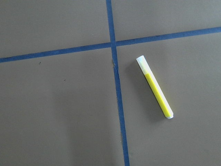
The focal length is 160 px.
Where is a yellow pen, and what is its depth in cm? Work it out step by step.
Position in the image: (154, 87)
Endpoints: (139, 56), (171, 118)
Size in pixels = sqrt((171 - 139)^2 + (118 - 56)^2) = 70 px
Actual size ≈ 13.2 cm
Distance = focal length * actual size / size in pixels = 160 * 13.2 / 70 = 30.2 cm
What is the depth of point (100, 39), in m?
0.32
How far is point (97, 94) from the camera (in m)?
0.33
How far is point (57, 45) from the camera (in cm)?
33.2
